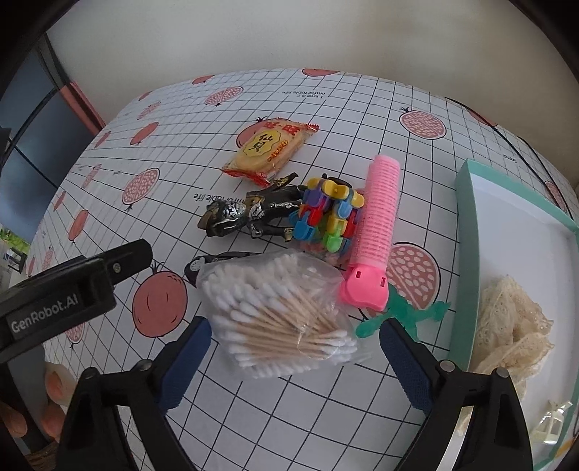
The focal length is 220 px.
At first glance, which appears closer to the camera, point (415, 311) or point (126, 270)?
point (126, 270)

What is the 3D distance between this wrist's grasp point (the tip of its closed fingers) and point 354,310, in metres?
0.043

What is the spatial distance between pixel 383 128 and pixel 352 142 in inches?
2.03

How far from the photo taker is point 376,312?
0.466 ft

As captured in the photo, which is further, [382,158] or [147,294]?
[147,294]

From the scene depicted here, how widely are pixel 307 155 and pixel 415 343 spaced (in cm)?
19.1

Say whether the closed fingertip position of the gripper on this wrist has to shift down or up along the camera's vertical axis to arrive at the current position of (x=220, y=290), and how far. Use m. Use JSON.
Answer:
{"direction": "up", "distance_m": 0.020}

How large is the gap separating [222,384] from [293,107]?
0.316 meters

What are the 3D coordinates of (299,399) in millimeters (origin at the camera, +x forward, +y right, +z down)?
(127, 4, 96)

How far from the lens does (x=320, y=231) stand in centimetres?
13.3

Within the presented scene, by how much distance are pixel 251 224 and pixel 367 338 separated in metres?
0.114

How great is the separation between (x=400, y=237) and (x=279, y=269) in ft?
0.346

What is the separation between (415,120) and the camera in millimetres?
213

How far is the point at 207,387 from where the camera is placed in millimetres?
137

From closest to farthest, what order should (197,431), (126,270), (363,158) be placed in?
(126,270) → (197,431) → (363,158)

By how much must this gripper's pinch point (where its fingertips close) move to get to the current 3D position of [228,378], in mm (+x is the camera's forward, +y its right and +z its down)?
(9, -48, 52)

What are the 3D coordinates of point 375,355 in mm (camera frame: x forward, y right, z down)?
(131, 54, 66)

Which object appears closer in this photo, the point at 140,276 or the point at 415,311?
the point at 415,311

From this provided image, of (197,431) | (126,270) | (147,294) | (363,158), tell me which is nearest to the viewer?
(126,270)

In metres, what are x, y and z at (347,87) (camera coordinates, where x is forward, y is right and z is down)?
(0.260, 0.082, -0.256)

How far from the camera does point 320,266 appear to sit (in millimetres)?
118

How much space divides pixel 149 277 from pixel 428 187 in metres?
0.278

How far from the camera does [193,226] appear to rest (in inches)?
7.65

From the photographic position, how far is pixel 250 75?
1.066 feet

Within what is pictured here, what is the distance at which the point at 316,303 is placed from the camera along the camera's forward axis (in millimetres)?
112

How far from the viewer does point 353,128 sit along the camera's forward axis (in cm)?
21.6

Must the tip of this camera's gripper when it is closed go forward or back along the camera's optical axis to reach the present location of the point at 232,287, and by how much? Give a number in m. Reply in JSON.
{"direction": "back", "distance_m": 0.026}
